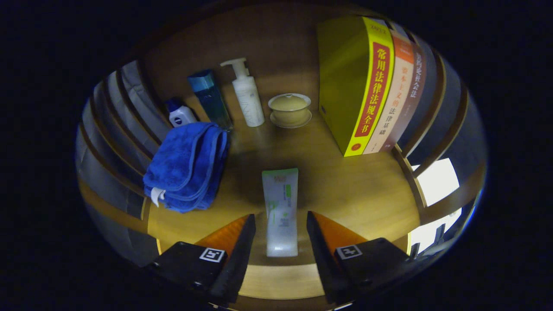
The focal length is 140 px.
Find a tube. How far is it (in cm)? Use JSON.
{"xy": [281, 211], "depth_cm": 17.6}
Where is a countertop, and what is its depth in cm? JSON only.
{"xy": [358, 190], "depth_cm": 19.7}
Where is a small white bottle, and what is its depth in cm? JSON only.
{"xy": [181, 115], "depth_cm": 27.0}
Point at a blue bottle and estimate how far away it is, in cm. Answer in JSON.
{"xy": [210, 99], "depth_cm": 23.9}
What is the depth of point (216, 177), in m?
0.225
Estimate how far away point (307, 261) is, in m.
0.143
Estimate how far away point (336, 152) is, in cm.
24.8
